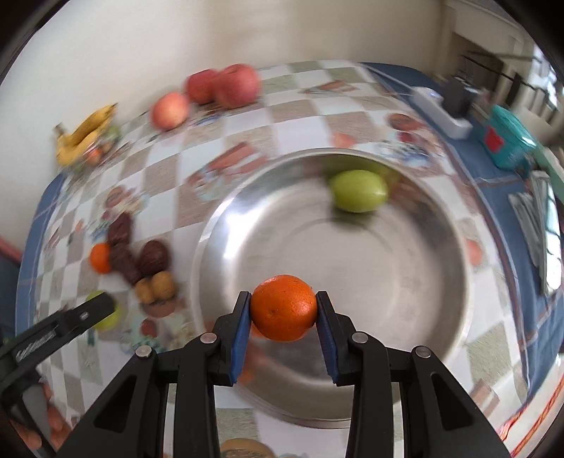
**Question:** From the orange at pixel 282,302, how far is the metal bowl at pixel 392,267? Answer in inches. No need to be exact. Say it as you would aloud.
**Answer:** five inches

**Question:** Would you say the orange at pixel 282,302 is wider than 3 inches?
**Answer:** no

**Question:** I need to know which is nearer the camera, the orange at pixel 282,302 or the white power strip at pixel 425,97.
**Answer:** the orange

